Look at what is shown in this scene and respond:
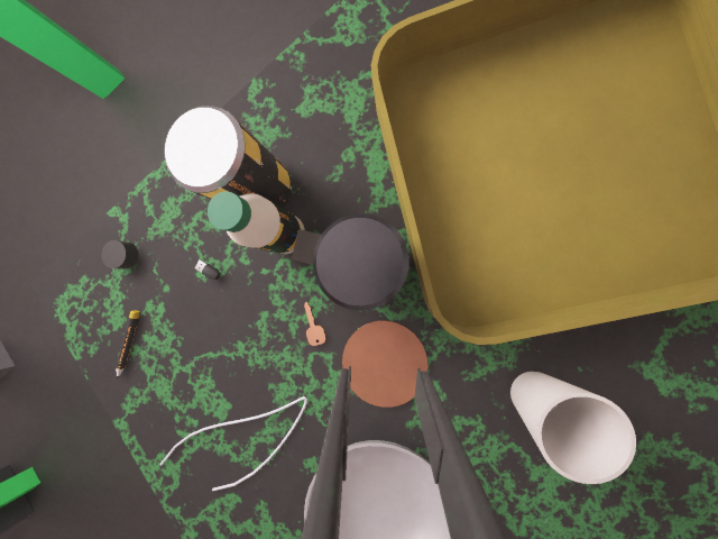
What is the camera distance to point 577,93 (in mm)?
288

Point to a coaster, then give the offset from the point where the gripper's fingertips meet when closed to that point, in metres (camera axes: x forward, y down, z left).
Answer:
(384, 363), offset (0.204, 0.062, -0.019)

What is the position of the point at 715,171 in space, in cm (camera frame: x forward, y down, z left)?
(26.8, -9.5, -34.3)

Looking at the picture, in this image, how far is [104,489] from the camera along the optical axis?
51.22 inches

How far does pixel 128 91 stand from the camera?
1.349m

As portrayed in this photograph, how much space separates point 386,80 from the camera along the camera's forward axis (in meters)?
0.312

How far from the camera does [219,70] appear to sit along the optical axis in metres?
1.280

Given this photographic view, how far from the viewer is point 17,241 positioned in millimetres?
1419

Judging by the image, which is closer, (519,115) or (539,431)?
(539,431)

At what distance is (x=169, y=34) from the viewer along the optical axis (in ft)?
4.346

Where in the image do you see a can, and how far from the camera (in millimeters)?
(360, 262), 208 millimeters

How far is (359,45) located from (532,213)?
276 mm

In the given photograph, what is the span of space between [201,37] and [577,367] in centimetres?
182.9

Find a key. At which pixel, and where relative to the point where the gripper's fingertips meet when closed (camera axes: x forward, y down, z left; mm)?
(314, 329), offset (217, 27, 60)

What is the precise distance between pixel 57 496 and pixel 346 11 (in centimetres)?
224.1

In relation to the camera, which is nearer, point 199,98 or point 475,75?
point 475,75

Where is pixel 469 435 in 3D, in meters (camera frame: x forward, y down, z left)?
(0.296, 0.176, -0.118)

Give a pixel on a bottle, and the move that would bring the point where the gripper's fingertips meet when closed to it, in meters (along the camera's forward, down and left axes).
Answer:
[255,221], offset (0.130, -0.082, 0.096)

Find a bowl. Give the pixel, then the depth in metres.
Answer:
[388,494], 0.303 metres

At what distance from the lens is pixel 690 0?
26.4 centimetres

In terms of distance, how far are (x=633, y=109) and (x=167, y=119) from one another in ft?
5.441

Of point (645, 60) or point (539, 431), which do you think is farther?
point (645, 60)

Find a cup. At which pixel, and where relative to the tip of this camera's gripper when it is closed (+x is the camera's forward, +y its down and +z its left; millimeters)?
[574, 428], offset (148, 102, -186)
